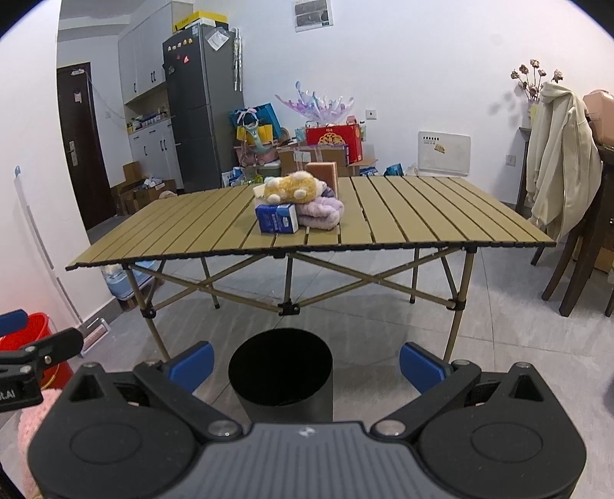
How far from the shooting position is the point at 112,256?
0.53 meters

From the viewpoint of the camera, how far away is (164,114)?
7.977 ft

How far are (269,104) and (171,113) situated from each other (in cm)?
94.0

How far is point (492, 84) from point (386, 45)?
0.89 m

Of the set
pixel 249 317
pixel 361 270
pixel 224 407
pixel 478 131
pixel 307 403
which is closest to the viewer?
pixel 307 403

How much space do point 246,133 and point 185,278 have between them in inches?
54.15

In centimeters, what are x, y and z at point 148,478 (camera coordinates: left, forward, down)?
(2.8, 3.3, 3.6)

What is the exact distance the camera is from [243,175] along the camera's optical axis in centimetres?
229.5

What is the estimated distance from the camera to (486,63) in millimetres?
1376

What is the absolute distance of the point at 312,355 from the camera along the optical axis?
615 millimetres

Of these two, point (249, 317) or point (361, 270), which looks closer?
point (249, 317)

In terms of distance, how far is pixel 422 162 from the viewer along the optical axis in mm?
2056

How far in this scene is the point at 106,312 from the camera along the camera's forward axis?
1059 millimetres

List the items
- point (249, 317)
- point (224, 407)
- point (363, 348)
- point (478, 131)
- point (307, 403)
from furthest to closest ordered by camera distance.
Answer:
1. point (478, 131)
2. point (249, 317)
3. point (363, 348)
4. point (224, 407)
5. point (307, 403)

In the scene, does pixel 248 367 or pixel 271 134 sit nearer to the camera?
pixel 248 367

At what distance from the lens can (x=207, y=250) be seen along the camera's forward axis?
0.48 meters

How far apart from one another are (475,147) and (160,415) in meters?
2.46

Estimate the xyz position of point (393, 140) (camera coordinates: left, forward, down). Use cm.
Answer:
(-69.7, 206.5, -109.8)

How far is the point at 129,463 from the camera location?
0.116ft

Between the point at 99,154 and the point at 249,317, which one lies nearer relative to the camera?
the point at 249,317

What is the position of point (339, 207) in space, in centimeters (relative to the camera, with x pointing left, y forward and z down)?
(-5.3, 48.3, -11.6)

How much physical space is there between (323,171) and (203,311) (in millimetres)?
813

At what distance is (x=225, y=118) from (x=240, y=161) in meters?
0.44
